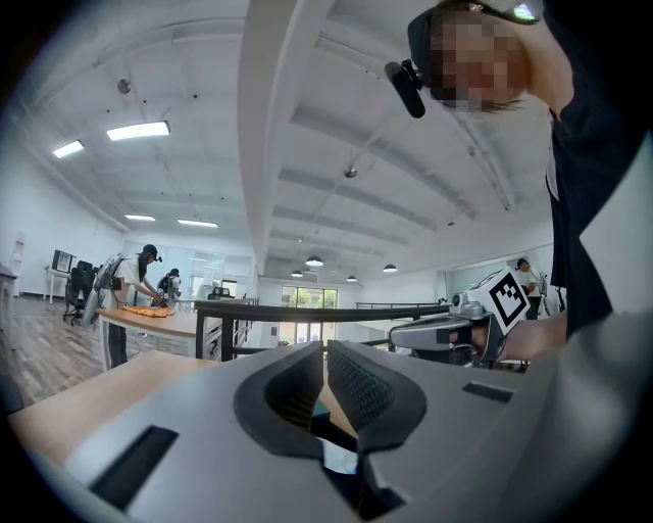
Seen from the camera, which is farther off, the spot at 434,204 or the spot at 445,346?
The spot at 434,204.
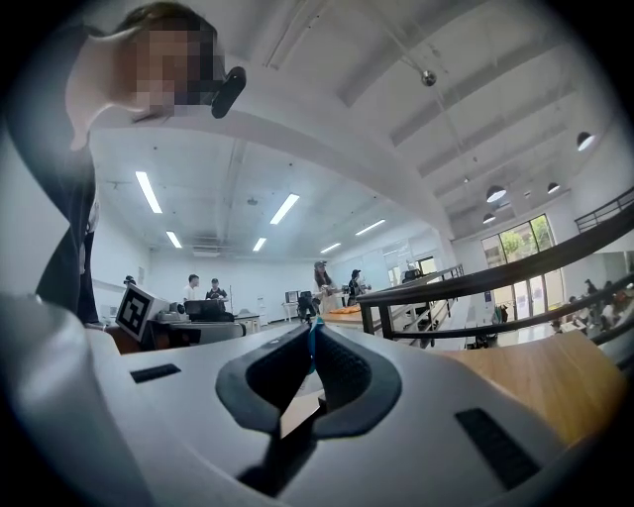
Seen from the camera, which is farther off, the spot at 376,234 or the spot at 201,190?
The spot at 376,234.
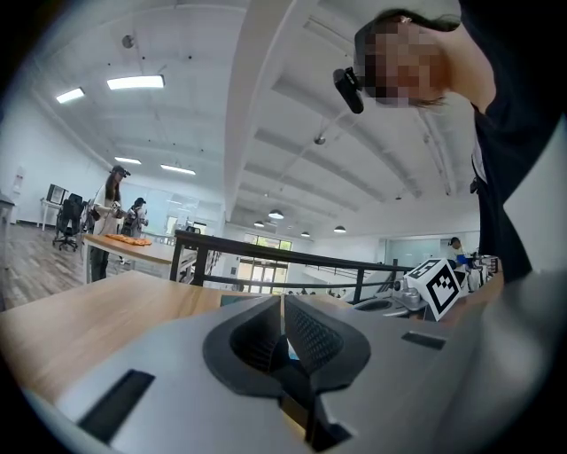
Seen from the camera, which is farther off, the spot at 283,178 or the spot at 213,143?
The spot at 283,178.
